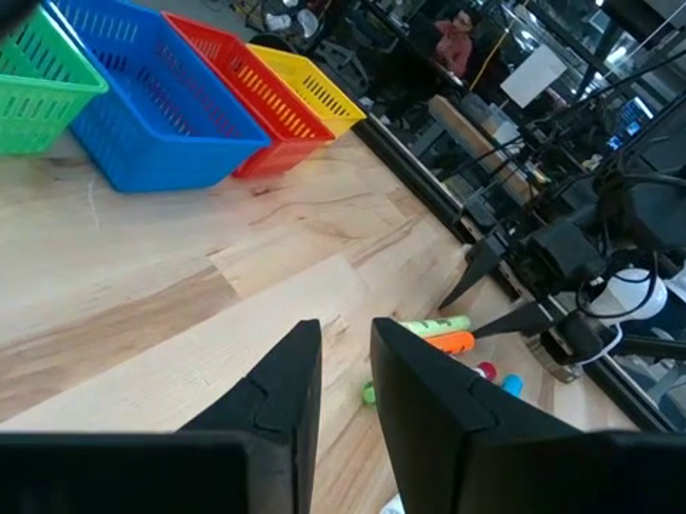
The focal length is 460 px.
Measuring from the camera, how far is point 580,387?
2.018 feet

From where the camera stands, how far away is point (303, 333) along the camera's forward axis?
9.5 cm

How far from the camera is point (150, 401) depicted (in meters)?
0.200

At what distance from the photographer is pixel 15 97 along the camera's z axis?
8.07 inches

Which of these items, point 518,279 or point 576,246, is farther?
point 518,279

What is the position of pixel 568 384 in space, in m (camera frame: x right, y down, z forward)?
(0.276, 0.158, 0.589)

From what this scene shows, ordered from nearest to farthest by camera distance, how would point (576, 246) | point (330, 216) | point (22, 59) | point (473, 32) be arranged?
point (22, 59) < point (576, 246) < point (330, 216) < point (473, 32)

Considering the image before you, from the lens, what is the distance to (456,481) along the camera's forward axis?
6.3 cm

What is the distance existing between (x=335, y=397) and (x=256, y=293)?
8.3 cm

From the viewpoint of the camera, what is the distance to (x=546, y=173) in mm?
1848

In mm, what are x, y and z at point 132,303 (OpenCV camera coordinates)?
(-108, 24, 228)

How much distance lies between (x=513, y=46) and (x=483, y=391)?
4166 mm

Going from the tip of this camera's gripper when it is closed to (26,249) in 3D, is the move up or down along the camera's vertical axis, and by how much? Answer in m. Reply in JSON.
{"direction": "up", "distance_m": 0.024}

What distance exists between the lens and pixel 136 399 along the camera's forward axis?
195mm

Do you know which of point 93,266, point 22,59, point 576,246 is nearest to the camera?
point 93,266

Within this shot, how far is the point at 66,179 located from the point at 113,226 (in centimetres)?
3.9

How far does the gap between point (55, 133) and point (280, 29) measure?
4.247m

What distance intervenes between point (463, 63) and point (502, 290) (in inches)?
140.08

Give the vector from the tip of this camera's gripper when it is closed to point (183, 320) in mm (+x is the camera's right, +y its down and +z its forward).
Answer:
(-88, 14, 134)

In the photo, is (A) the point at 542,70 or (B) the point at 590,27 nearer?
(A) the point at 542,70

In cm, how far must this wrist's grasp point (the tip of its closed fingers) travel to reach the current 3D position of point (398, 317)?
30.7

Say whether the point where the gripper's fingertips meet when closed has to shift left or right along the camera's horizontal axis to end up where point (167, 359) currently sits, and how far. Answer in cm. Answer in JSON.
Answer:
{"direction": "left", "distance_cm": 8.8}

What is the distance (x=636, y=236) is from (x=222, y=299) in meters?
0.361

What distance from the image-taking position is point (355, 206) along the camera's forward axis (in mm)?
522

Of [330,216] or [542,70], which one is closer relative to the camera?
[330,216]

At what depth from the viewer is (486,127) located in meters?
2.033

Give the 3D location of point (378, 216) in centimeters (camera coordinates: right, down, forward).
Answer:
(4.0, -4.8, 54.9)
